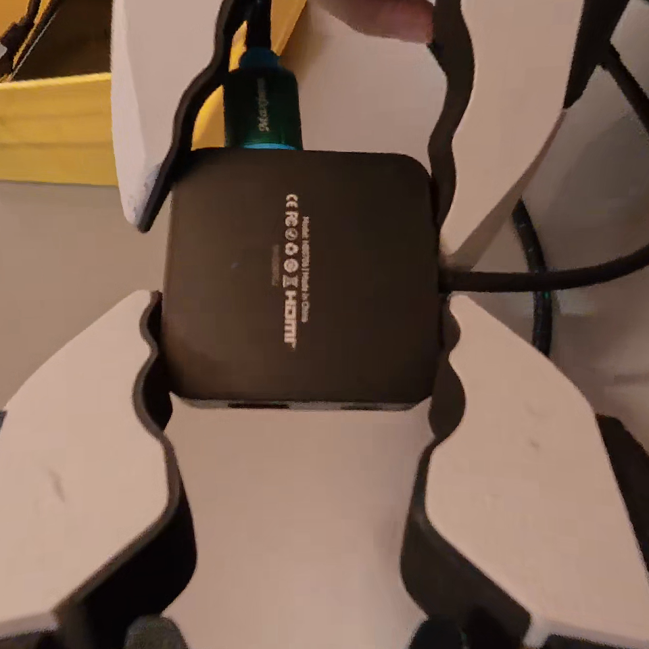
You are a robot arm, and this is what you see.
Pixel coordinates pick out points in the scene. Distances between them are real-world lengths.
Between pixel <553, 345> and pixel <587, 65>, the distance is fourteen centimetres.
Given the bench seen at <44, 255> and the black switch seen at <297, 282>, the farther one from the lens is the bench.
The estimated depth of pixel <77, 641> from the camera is six centimetres.
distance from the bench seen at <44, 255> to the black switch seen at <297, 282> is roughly thirty-four centimetres
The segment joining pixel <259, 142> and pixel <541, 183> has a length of nineteen centimetres.
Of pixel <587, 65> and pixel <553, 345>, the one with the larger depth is pixel <553, 345>.
